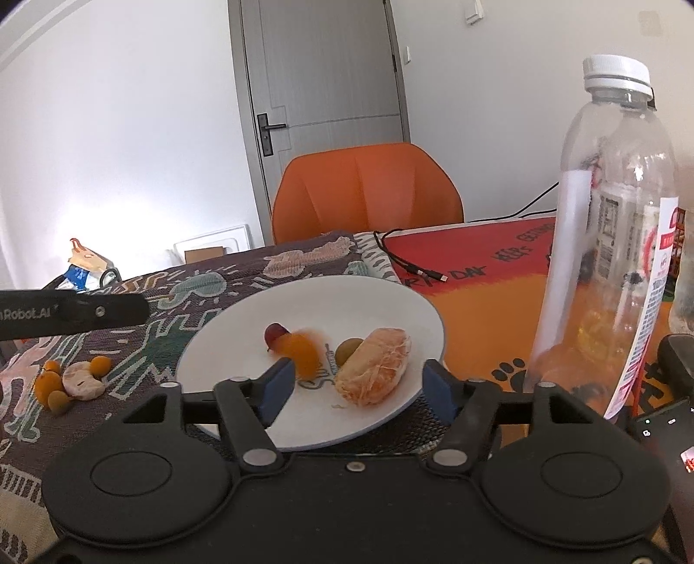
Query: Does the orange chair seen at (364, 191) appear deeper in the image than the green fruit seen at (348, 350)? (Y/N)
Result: Y
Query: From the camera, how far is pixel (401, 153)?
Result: I'd estimate 32 in.
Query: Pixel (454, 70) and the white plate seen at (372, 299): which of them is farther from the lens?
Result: That's pixel (454, 70).
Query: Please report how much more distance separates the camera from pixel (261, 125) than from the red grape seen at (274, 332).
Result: The gap is 49 in.
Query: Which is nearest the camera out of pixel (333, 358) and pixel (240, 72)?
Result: That's pixel (333, 358).
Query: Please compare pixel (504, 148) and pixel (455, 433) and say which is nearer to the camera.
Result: Pixel (455, 433) is nearer the lens.
